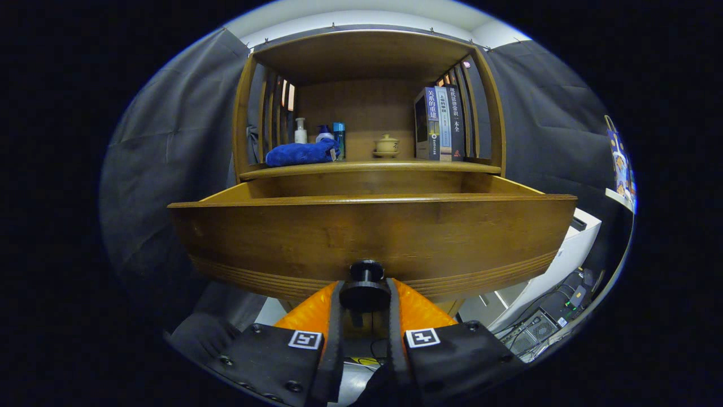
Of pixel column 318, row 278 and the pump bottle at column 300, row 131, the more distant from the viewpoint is the pump bottle at column 300, row 131.
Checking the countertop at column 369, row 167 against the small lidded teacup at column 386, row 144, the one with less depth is the countertop.
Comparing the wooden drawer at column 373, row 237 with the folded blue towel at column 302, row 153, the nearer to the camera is the wooden drawer.
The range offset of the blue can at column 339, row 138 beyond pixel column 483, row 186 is 25.5 cm.
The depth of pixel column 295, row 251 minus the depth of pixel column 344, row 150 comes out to -44.8 cm.
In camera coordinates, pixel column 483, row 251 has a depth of 15.8 cm.
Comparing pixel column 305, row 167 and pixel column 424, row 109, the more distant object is pixel column 424, row 109.
